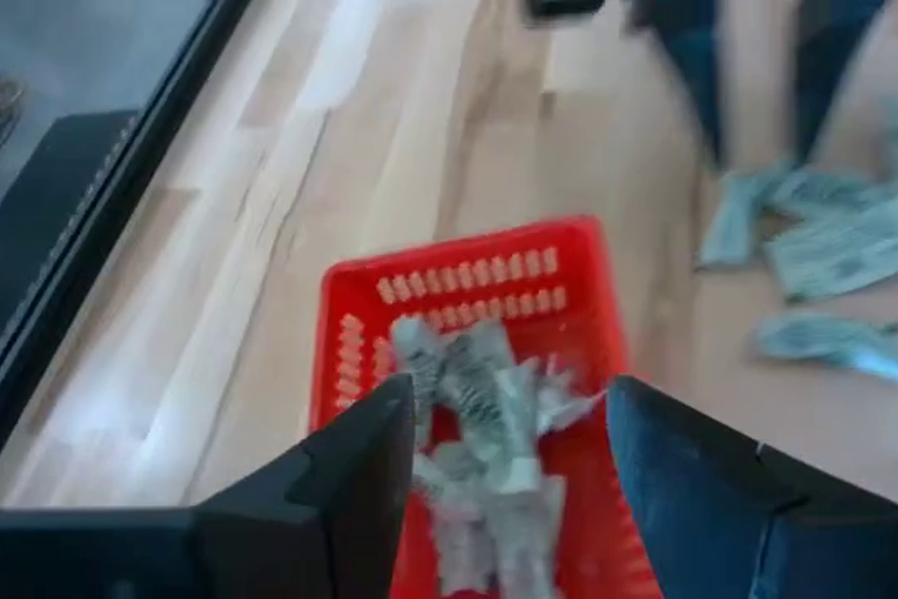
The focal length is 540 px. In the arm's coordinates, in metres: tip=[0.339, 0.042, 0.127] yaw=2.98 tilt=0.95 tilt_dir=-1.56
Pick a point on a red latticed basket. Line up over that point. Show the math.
Red latticed basket: pixel (523, 275)
Spot straight below the gripper: (562, 514)
Offset right in the image ≈ -0.005 m
Offset up in the image ≈ 0.088 m
Image right, in the arm's axes = (cos(yaw), sin(yaw)) = (cos(2.98), sin(2.98)) = (-0.987, 0.161)
Image up, in the arm's axes = (-sin(yaw), cos(yaw)) = (-0.161, -0.987)
Move = offset right · image right + offset up · image up = -0.005 · (-0.987, 0.161) + 0.088 · (-0.161, -0.987) = (-0.009, -0.088) m
New position = tip + move = (0.339, 0.042) + (-0.009, -0.088) = (0.330, -0.046) m
Distance to move = √((-0.009)² + (-0.088)²) = 0.088 m
Lined up to begin with (within 0.02 m)? 0.088 ≥ 0.02, so no
